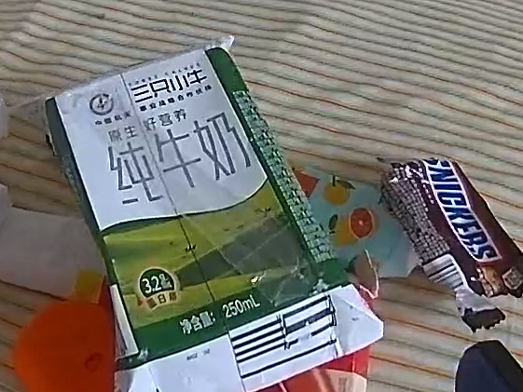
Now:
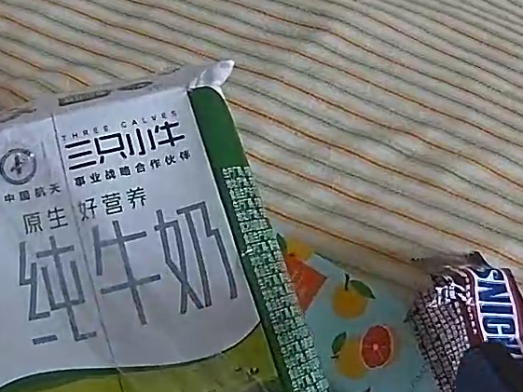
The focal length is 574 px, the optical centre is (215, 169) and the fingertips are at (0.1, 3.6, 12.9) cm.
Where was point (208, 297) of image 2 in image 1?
[232, 168]
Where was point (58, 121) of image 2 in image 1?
[124, 75]
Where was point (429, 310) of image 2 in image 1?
[391, 185]
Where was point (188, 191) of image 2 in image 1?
[213, 108]
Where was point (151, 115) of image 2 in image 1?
[183, 67]
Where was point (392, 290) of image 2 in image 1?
[367, 186]
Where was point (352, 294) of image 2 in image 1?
[338, 188]
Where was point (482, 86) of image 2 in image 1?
[427, 46]
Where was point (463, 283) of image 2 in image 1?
[416, 167]
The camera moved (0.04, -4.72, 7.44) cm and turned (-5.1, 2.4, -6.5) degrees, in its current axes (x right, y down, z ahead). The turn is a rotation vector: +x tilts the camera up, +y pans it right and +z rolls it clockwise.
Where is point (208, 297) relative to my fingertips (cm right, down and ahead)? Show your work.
In image 1: (232, 168)
Lens distortion: small
With the camera's turn undone = (232, 168) rotated by (5.1, -2.4, 6.5) degrees = (211, 117)
Shift in y = 117 - 297 = -180 px
Pixels from centre = 117 - 169 = -52 px
Depth = (focal length · move down - pixels from centre · move ahead) / shift = (574 · (-4.72) - (-52) · 7.44) / (-180) = (-2709.28 - (-386.88)) / (-180) = -2322.4 / (-180) = 12.9 cm
Right of the camera = (x - centre x) · depth / focal length = (208 - 215) · 12.9 / 574 = -0.2 cm
Down from the camera = (y - centre y) · depth / focal length = (297 - 169) · 12.9 / 574 = 2.9 cm
From the fingertips = (right, down, depth) - fingertips = (-0.2, 2.9, 12.9) - (0.1, 3.6, 12.9) = (-0.3, -0.7, 0.0) cm
Between the fingers? yes
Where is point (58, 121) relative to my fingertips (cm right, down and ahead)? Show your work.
In image 1: (124, 75)
Lens distortion: small
With the camera's turn undone = (124, 75) rotated by (5.1, -2.4, 6.5) degrees = (112, 9)
Shift in y = 9 - 121 = -112 px
Pixels from centre = 9 - 169 = -160 px
Depth = (focal length · move down - pixels from centre · move ahead) / shift = (574 · (-4.72) - (-160) · 7.44) / (-112) = (-2709.28 - (-1190.4)) / (-112) = -1518.88 / (-112) = 13.6 cm
Right of the camera = (x - centre x) · depth / focal length = (58 - 215) · 13.6 / 574 = -3.7 cm
Down from the camera = (y - centre y) · depth / focal length = (121 - 169) · 13.6 / 574 = -1.1 cm
From the fingertips = (right, down, depth) - fingertips = (-3.7, -1.1, 13.6) - (0.1, 3.6, 12.9) = (-3.8, -4.7, 0.7) cm
Between the fingers? no
